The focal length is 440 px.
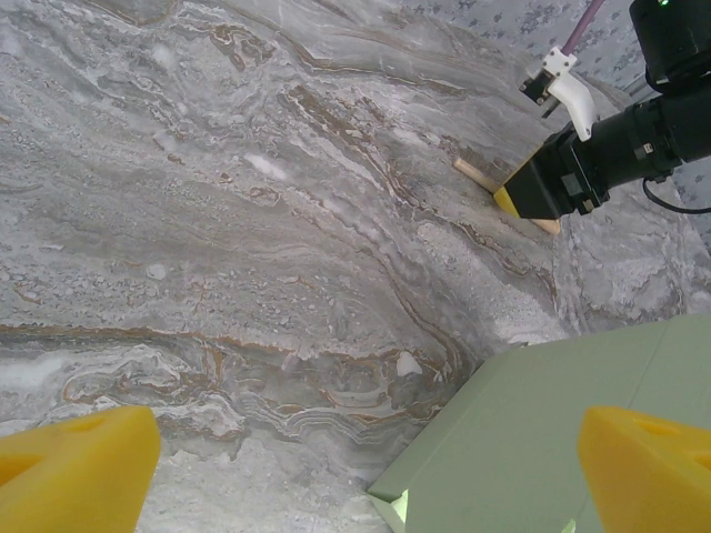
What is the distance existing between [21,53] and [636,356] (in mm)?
403

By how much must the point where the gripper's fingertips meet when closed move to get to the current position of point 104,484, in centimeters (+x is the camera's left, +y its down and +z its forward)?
(4.7, 0.4, -1.6)

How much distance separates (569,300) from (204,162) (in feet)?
1.19

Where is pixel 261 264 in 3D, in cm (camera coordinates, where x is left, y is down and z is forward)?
(6.7, -0.2, 29.3)

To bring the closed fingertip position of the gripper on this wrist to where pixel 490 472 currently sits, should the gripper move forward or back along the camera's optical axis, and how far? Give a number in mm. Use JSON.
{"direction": "forward", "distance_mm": 109}

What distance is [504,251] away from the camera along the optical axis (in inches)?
16.54

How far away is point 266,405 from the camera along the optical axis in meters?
0.26

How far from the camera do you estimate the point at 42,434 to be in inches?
2.98

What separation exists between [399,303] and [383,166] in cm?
12.8

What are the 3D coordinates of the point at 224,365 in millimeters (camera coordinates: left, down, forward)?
(80, 58, 257)

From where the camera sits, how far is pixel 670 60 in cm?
30.8

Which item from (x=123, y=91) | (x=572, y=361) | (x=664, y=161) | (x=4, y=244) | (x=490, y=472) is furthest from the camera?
(x=664, y=161)

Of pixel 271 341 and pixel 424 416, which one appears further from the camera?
pixel 424 416

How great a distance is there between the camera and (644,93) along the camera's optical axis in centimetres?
76.3

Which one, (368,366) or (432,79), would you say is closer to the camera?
(368,366)

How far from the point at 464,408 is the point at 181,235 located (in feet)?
0.70

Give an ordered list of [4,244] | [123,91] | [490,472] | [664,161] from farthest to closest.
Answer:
1. [664,161]
2. [123,91]
3. [4,244]
4. [490,472]

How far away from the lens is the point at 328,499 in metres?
0.26

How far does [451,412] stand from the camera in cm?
29.6

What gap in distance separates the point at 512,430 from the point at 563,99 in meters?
0.27

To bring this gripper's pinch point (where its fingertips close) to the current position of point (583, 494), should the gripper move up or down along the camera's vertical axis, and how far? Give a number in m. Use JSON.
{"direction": "down", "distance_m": 0.046}

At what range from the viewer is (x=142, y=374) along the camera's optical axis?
234 millimetres

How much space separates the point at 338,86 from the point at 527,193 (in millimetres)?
198

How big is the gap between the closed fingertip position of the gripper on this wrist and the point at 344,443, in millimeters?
195

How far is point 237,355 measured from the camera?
0.26m

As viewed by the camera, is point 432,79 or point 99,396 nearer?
point 99,396

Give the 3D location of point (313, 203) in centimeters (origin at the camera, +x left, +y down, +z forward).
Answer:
(3.6, -4.8, 33.3)
